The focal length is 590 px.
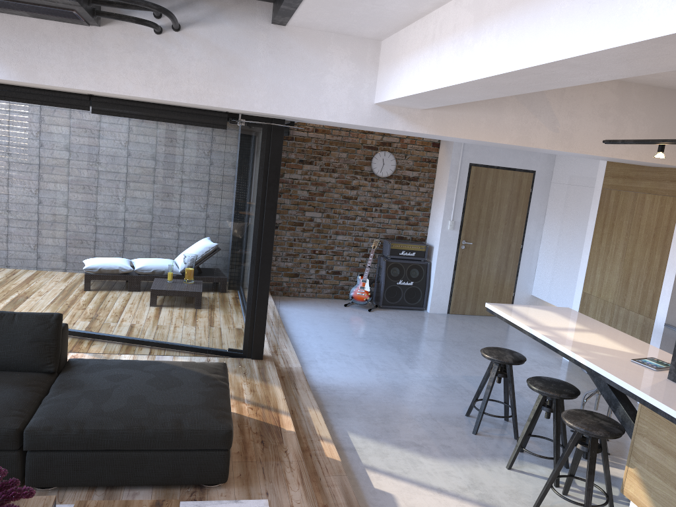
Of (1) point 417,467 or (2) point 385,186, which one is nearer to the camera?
(1) point 417,467

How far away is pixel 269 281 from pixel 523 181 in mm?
4669

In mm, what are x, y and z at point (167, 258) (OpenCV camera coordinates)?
(-1467, -35, 5032)

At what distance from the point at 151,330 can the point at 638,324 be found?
461 cm

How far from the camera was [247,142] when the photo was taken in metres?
4.82

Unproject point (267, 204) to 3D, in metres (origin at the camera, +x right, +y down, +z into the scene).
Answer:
(-0.58, -0.48, 4.84)

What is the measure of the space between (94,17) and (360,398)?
3469 millimetres

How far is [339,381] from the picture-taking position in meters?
5.34

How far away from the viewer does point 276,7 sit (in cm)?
381

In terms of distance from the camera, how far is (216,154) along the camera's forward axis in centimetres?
485

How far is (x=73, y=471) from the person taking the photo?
292 cm

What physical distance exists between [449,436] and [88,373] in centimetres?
264

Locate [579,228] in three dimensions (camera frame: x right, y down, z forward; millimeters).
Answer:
(3125, -437, 7581)

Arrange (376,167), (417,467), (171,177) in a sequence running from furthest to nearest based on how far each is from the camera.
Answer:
(376,167), (171,177), (417,467)

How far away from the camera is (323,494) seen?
335 centimetres

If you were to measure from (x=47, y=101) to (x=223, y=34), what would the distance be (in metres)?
1.43

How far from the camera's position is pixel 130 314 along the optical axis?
514 cm

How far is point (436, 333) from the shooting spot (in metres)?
7.28

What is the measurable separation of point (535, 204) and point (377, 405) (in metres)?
4.64

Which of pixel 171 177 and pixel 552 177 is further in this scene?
pixel 552 177

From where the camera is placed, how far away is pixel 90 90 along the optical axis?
395cm

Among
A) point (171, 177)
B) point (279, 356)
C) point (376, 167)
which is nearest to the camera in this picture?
point (171, 177)

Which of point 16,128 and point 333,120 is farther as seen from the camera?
point 16,128
